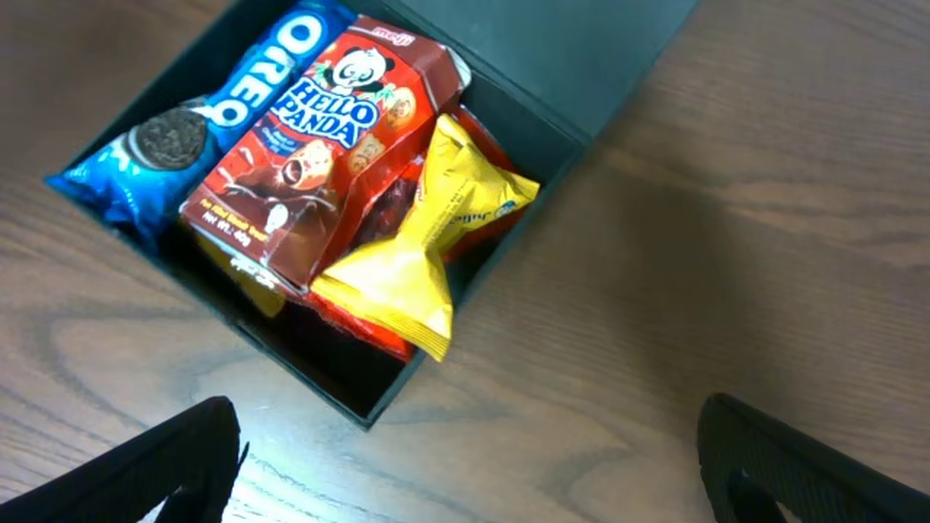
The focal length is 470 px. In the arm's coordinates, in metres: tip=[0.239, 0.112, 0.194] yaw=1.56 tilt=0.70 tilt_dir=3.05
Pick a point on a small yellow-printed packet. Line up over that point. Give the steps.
Small yellow-printed packet: at (385, 284)
Going straight down, the gripper lands at: (436, 402)
Gap right in the image ≈ -0.027 m
Gap up in the image ≈ 0.053 m
Image right, in the arm's axes = (cos(yaw), sin(yaw)) = (cos(1.56), sin(1.56)) = (0.011, 1.000)
Image up, in the arm's axes = (-sin(yaw), cos(yaw)) = (-1.000, 0.011)
Move = gap right × image right + gap up × image up = -0.027 × (0.011, 1.000) + 0.053 × (-1.000, 0.011) = (-0.053, -0.026) m
Goal = tip + move = (0.239, 0.112) + (-0.053, -0.026) = (0.186, 0.086) m
Distance to move = √((-0.053)² + (-0.026)²) = 0.059 m
Lined up already (within 0.02 m)? 0.059 ≥ 0.02, so no
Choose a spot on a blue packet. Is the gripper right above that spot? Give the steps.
Blue packet: at (137, 176)
Going straight down, the gripper lands at: (436, 402)
Gap right in the image ≈ -0.143 m
Gap up in the image ≈ 0.099 m
Image right, in the arm's axes = (cos(yaw), sin(yaw)) = (cos(1.56), sin(1.56)) = (0.011, 1.000)
Image up, in the arm's axes = (-sin(yaw), cos(yaw)) = (-1.000, 0.011)
Move = gap right × image right + gap up × image up = -0.143 × (0.011, 1.000) + 0.099 × (-1.000, 0.011) = (-0.101, -0.142) m
Goal = tip + move = (0.239, 0.112) + (-0.101, -0.142) = (0.138, -0.030) m
Distance to move = √((-0.101)² + (-0.142)²) = 0.174 m
Lined up (within 0.02 m)? 0.174 ≥ 0.02, so no
